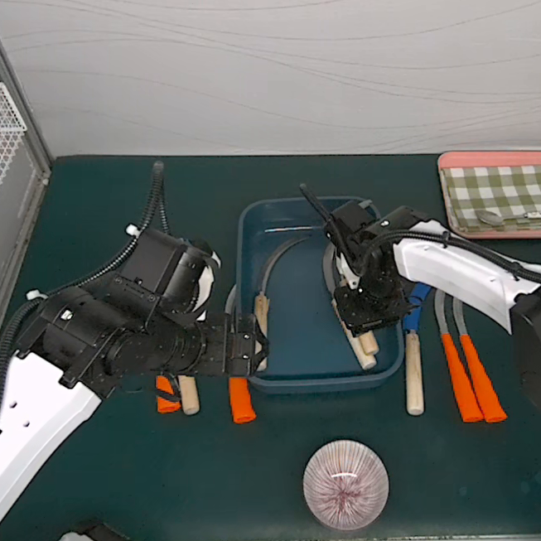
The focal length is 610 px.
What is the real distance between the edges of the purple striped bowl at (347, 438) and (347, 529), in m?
0.11
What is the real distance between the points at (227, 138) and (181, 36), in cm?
23.4
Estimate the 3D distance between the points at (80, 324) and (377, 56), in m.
0.78
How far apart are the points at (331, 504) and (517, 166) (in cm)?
74.0
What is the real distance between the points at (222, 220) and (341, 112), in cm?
32.0
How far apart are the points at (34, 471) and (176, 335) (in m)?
0.17
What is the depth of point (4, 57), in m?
1.06
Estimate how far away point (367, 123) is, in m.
1.20
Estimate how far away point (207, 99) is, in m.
1.15
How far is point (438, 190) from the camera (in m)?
1.19
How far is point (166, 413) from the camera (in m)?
0.89
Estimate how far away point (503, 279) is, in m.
0.60
